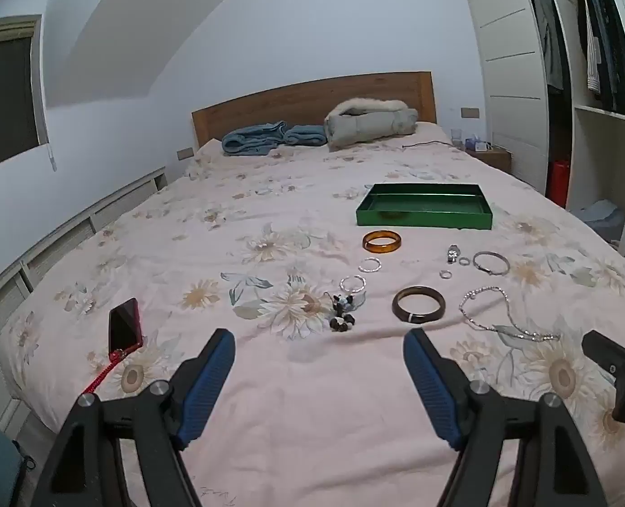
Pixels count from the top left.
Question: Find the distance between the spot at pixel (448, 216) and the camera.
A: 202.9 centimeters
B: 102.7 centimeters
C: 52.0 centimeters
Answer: C

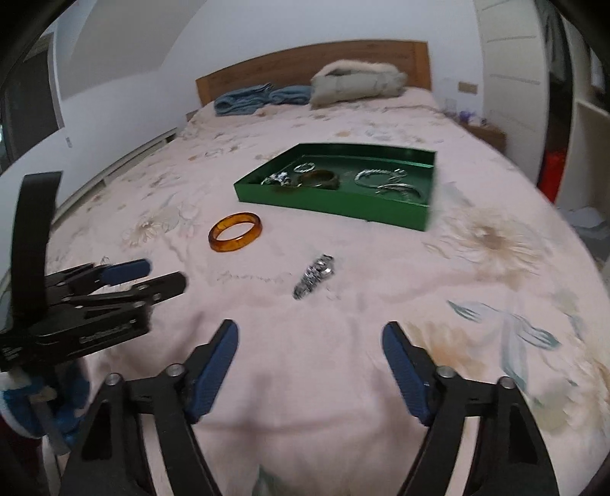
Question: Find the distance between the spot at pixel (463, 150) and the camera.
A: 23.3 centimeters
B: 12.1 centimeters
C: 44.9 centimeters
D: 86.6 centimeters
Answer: C

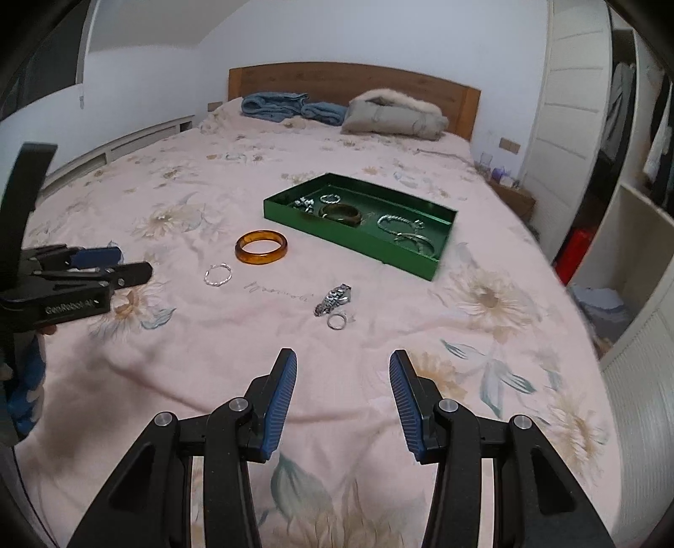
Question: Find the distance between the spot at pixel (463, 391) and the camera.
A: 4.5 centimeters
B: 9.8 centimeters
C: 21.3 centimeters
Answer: C

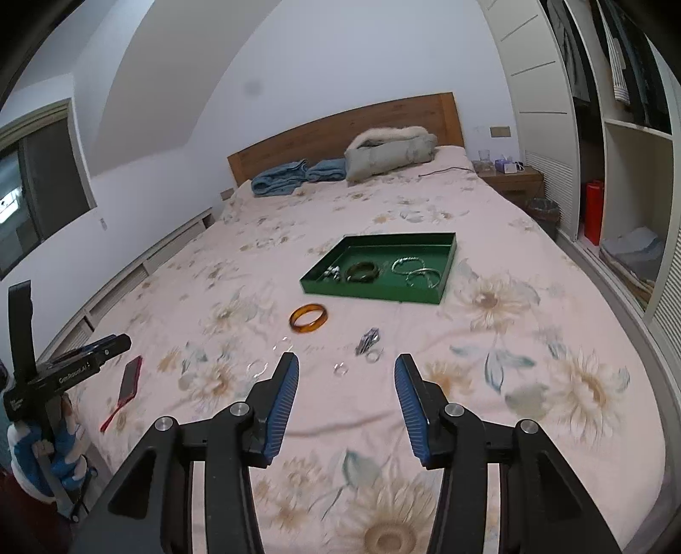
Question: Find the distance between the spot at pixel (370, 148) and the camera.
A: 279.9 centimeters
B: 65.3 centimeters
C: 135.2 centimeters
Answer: C

